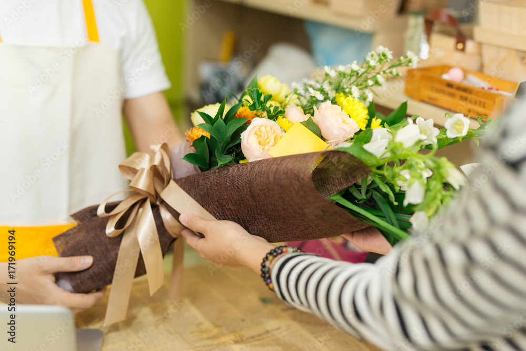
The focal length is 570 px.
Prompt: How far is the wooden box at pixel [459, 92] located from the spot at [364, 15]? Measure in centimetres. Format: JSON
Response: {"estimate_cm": 37.0}

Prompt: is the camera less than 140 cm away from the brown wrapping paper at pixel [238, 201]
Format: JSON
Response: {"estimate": true}

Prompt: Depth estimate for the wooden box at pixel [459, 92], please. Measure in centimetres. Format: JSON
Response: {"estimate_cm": 95.7}

